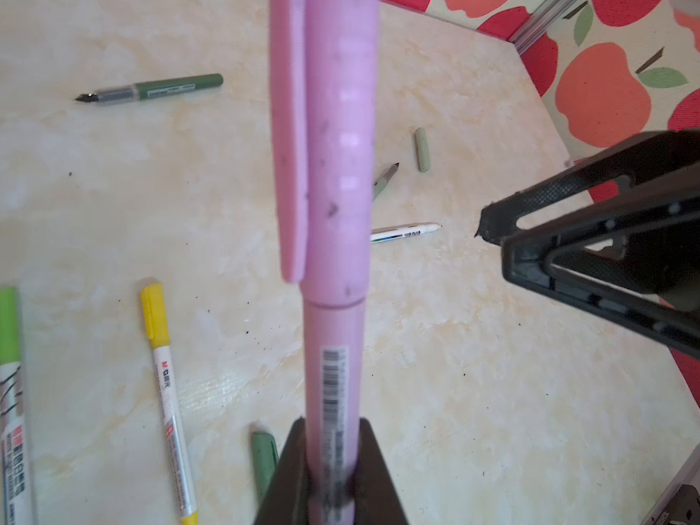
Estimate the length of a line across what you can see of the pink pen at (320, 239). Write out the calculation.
Real size ≈ 1.5 cm
Edges: (280, 239), (369, 239)
Apparent size = 369 - 280 = 89 px
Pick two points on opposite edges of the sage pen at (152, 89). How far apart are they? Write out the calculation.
Real size ≈ 12.1 cm
Edges: (76, 99), (223, 81)
Apparent size = √((223 - 76)² + (99 - 81)²) = 148 px
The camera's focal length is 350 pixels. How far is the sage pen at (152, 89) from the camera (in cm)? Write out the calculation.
Depth = focal length × real size / apparent size = 350 × 12.1 / 148 = 28.6 cm
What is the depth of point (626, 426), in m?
0.441
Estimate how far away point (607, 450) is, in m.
0.408
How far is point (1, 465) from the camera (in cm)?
18.6
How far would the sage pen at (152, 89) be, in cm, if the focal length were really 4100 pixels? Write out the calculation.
Depth = focal length × real size / apparent size = 4100 × 12.1 / 148 = 335.2 cm
